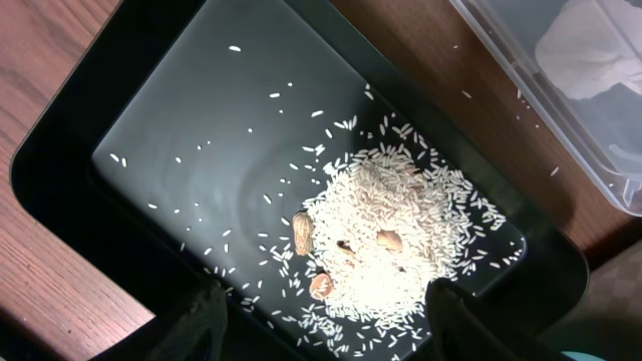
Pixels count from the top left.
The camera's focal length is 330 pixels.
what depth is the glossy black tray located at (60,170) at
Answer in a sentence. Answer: From the lens, the glossy black tray located at (60,170) is about 19.0 centimeters away.
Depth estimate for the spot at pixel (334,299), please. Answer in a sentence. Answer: The spot at pixel (334,299) appears at a camera distance of 21.6 centimeters.
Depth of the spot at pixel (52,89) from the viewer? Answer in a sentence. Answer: As far as I can tell, the spot at pixel (52,89) is 20.1 centimeters from the camera.
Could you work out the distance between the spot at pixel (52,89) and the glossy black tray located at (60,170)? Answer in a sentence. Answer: The spot at pixel (52,89) and the glossy black tray located at (60,170) sit about 5.4 centimeters from each other.
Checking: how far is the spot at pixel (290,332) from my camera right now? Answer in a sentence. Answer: The distance from the camera to the spot at pixel (290,332) is 22.5 centimeters.
